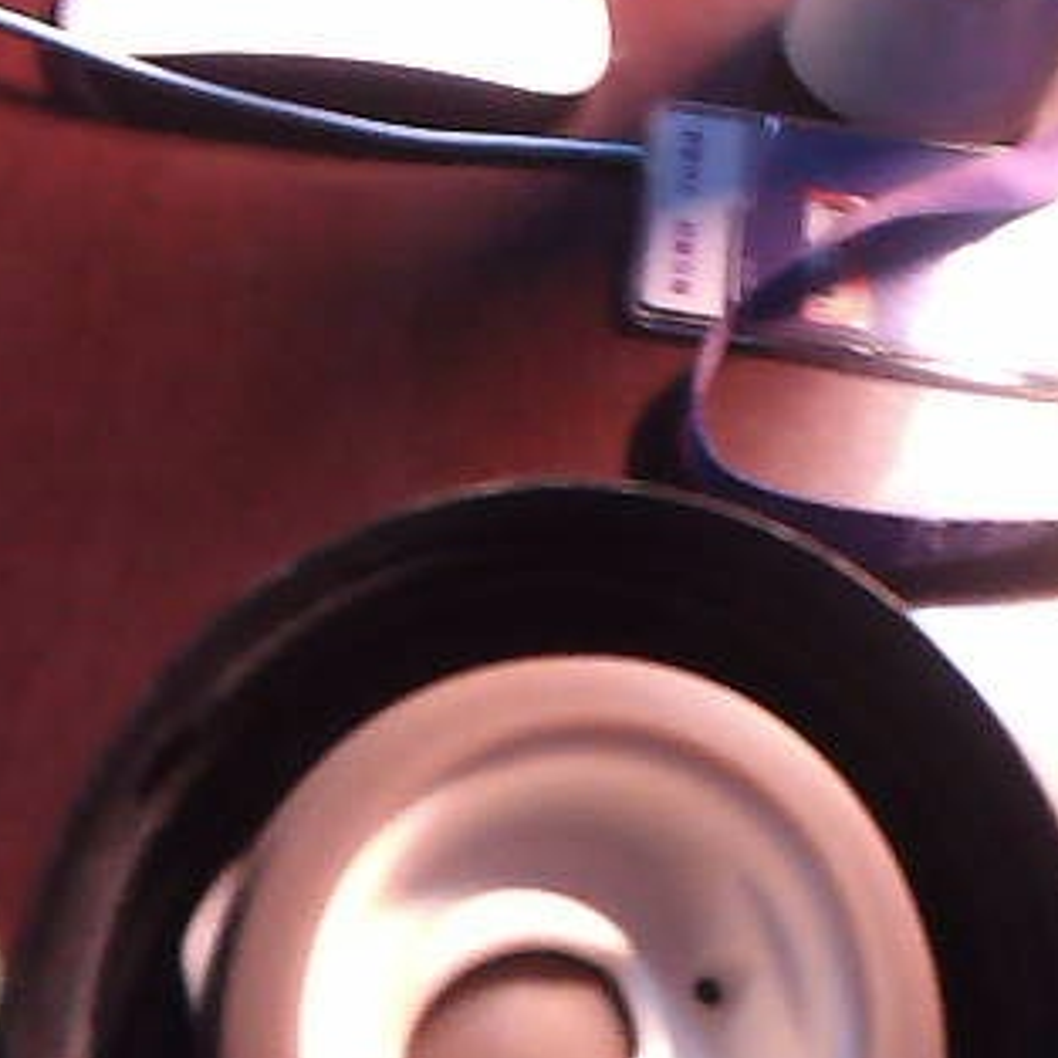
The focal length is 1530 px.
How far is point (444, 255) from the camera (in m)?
0.301
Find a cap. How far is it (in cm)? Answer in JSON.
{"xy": [552, 873], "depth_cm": 9.4}
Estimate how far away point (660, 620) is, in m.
0.105
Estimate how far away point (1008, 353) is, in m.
0.301
